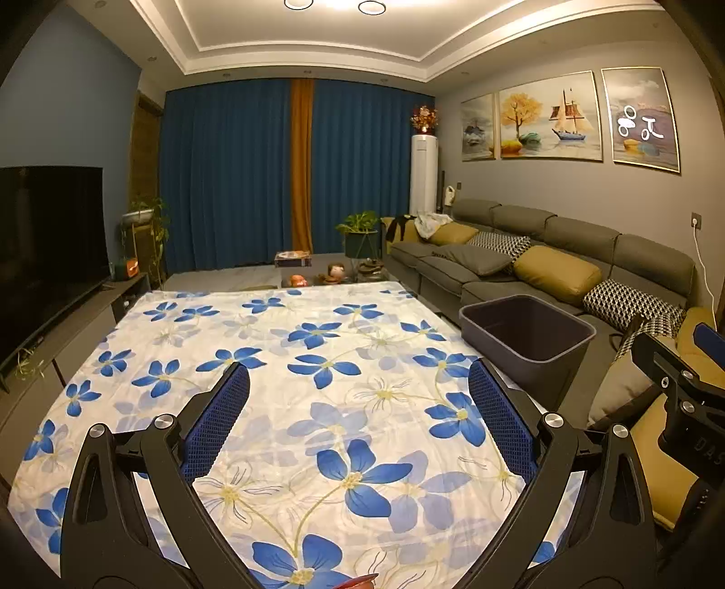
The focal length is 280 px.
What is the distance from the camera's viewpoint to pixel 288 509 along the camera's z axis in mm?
189

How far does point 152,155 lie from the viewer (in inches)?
88.09

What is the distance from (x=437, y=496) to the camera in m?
0.204

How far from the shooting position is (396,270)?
2698 millimetres

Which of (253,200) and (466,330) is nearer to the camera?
(466,330)

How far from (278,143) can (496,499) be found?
345.4 centimetres

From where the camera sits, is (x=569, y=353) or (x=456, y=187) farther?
(x=456, y=187)

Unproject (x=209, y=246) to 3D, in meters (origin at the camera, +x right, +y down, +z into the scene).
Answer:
(-1.819, -0.514, 2.993)

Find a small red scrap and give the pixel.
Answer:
[358, 581]

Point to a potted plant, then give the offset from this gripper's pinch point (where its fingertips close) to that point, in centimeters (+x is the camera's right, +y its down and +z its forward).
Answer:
(360, 235), offset (0.7, -32.0, 132.5)

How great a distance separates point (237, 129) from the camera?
2.635 meters

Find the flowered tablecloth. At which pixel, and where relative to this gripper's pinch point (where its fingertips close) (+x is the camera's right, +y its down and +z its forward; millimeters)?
[282,362], offset (-124, 83, 292)

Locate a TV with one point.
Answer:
[49,243]

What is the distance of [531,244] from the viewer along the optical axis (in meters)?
1.795

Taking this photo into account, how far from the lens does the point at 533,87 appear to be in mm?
1601

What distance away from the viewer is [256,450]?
253 millimetres

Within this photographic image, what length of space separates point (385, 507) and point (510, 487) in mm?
132

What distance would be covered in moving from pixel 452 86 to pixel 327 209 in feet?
7.523

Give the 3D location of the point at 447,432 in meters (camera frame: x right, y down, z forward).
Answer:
(0.107, 0.172, 0.288)

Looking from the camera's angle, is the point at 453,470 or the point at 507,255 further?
the point at 507,255

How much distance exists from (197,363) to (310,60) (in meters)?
3.223
